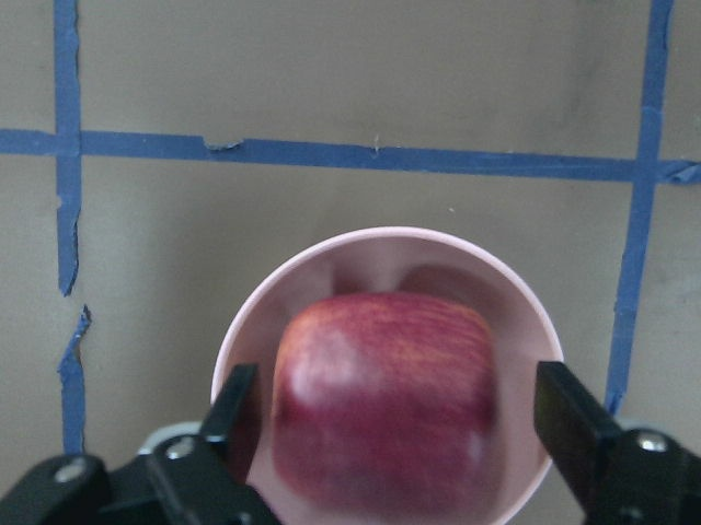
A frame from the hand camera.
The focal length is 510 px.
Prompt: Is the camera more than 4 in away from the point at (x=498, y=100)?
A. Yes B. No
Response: A. Yes

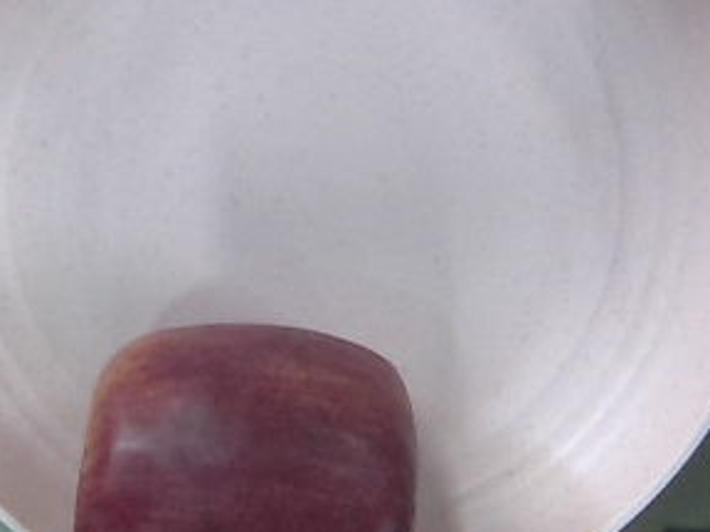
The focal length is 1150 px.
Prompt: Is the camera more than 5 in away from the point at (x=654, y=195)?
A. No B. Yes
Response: B. Yes

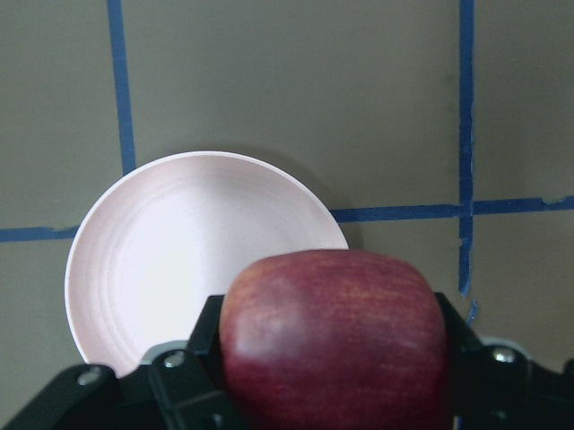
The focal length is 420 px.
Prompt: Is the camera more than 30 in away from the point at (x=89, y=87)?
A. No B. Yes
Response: A. No

